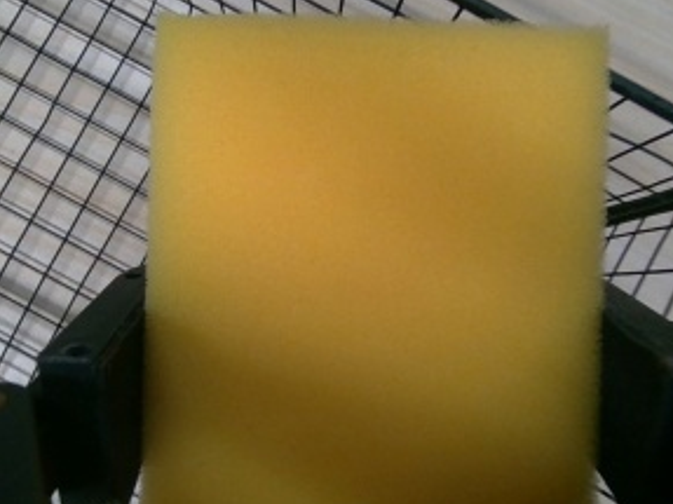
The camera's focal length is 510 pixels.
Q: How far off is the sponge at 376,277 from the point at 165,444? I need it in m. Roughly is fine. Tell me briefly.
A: The actual distance between the point at 165,444 and the sponge at 376,277 is close to 0.04m.
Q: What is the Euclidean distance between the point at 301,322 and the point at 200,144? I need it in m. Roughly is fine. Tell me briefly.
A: The direct distance between the point at 301,322 and the point at 200,144 works out to 0.03m.
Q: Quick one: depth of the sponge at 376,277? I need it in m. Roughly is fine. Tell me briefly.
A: In camera coordinates, the sponge at 376,277 has a depth of 0.07m.
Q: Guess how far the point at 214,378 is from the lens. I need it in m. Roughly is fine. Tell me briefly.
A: The point at 214,378 has a depth from the camera of 0.07m.
